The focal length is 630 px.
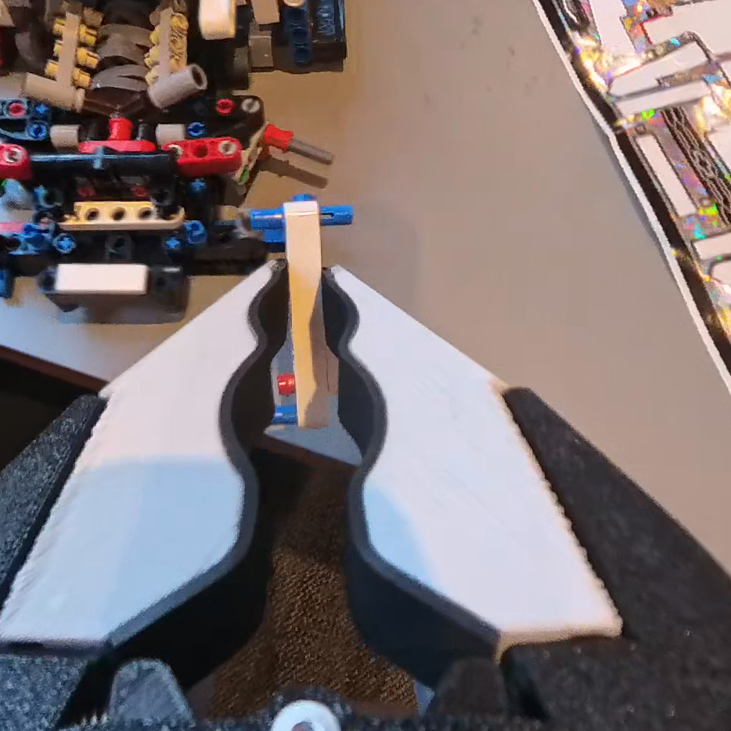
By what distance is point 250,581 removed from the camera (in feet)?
0.236

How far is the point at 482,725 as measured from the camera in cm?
5.5

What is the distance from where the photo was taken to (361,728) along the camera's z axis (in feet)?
0.178

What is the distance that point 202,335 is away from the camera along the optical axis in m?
0.106

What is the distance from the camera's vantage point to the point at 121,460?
0.082 metres

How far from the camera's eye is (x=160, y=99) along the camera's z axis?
0.176m

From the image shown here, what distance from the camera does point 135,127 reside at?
0.608ft

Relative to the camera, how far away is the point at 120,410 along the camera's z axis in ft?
0.294
